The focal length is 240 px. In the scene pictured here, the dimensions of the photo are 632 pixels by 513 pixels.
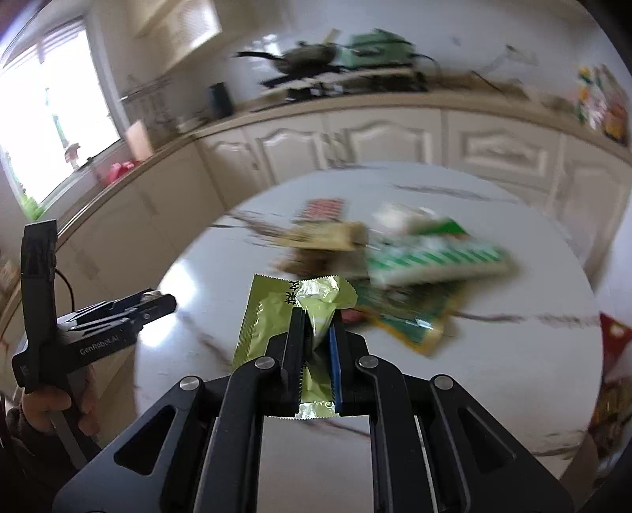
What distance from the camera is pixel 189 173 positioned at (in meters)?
1.096

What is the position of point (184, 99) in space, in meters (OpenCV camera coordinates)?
(-0.941, -1.130, 1.335)

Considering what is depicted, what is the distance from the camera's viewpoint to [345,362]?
8.0 cm

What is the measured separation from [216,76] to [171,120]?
1.470 feet

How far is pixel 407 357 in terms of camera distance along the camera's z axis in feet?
0.520

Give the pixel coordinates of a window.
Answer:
(51,106)

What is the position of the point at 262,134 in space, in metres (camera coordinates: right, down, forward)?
(-0.205, -0.480, 0.884)

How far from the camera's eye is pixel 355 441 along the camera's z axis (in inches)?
4.86

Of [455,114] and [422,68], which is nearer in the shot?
[455,114]

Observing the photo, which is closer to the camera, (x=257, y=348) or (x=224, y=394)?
(x=224, y=394)

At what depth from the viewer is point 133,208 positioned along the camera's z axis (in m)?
0.869

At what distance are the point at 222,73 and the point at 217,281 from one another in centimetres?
167.6

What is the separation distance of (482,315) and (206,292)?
28.0 centimetres

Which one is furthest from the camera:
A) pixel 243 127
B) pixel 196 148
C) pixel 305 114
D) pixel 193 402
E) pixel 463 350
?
pixel 196 148

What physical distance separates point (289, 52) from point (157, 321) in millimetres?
995

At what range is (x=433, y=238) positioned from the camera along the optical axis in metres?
0.204

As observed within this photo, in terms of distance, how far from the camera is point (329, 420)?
138 millimetres

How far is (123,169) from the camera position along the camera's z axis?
91.5cm
